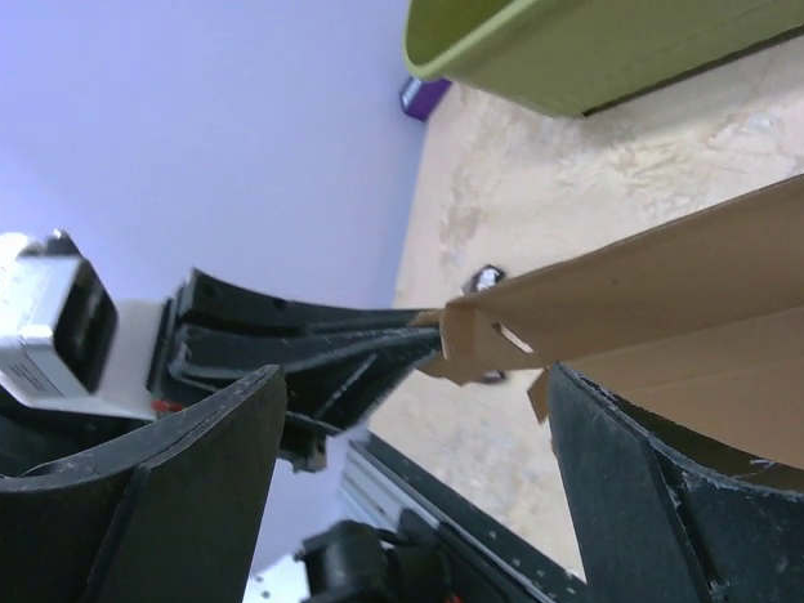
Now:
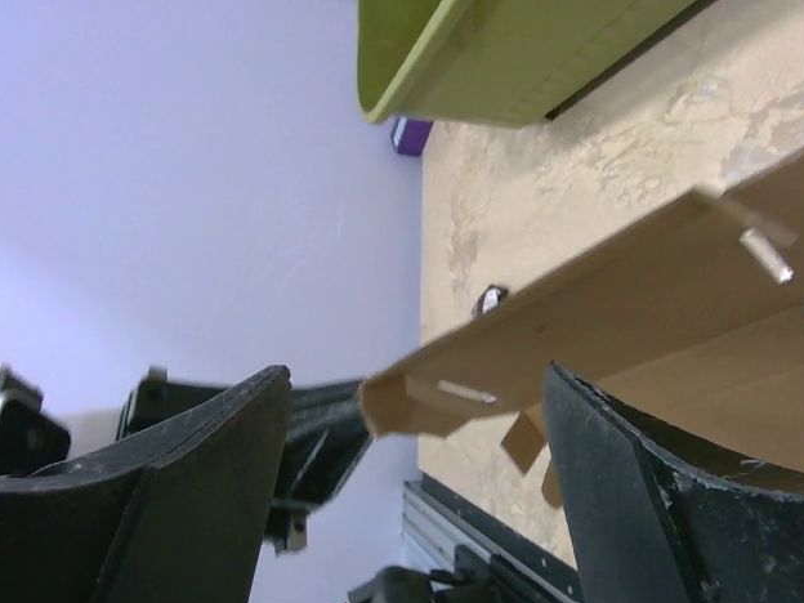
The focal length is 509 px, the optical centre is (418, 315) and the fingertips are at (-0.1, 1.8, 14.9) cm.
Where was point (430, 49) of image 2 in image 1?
[510, 26]
